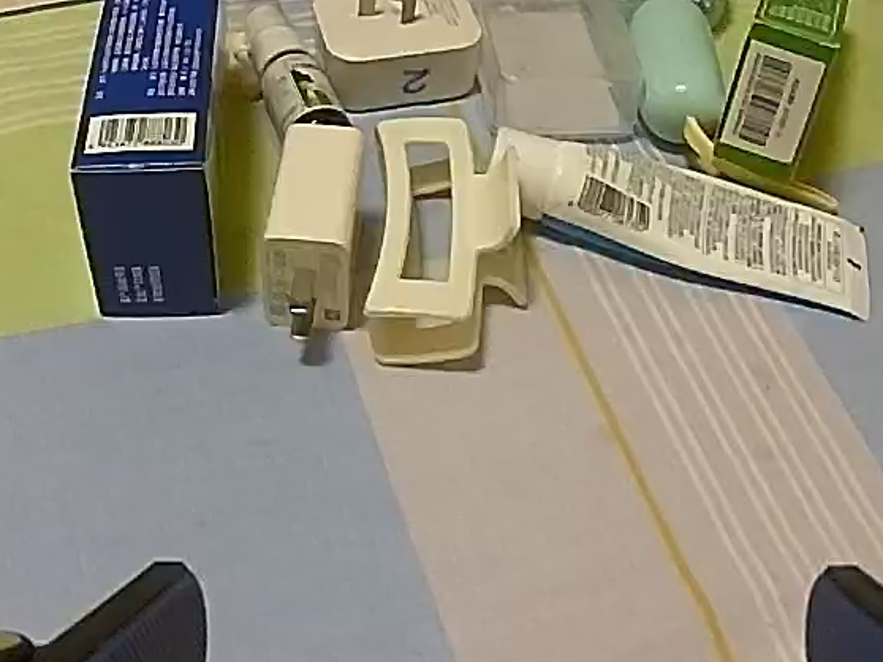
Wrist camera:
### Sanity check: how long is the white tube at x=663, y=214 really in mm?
That's around 131 millimeters.

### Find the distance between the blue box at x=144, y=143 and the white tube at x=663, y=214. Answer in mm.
About 173 millimeters.

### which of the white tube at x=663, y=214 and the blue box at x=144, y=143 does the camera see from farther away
The white tube, it's more distant.

